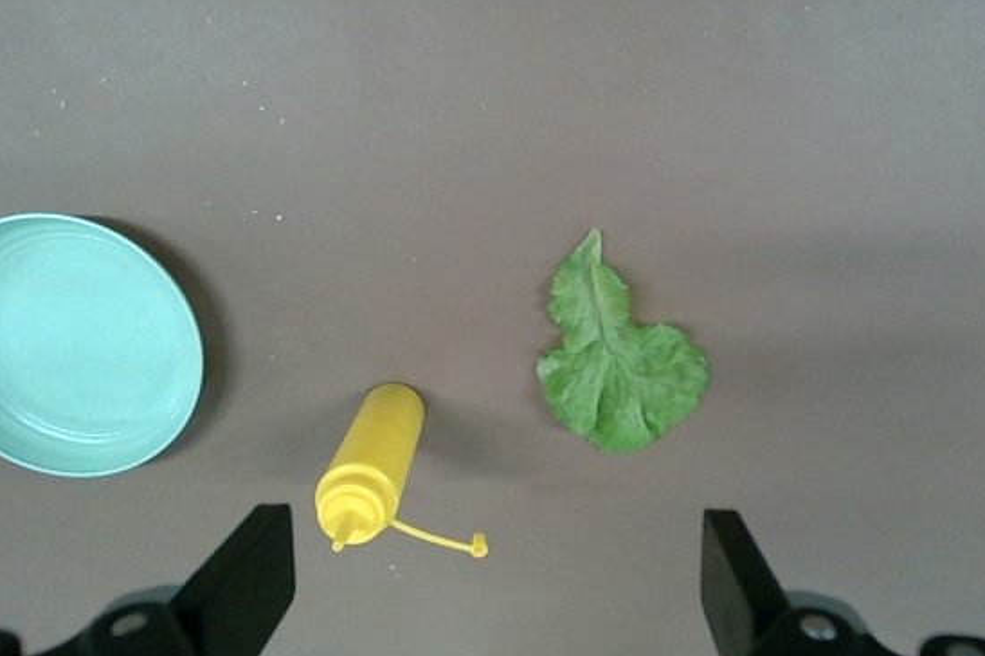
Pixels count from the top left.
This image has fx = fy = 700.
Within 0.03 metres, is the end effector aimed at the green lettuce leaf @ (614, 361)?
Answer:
nope
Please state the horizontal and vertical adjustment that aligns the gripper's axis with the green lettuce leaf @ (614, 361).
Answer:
6.3 centimetres to the right; 4.9 centimetres down
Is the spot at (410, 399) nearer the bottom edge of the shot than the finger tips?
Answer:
nope
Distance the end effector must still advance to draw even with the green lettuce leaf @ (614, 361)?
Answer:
35.3 centimetres
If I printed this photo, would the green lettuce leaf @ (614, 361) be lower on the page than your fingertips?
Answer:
nope
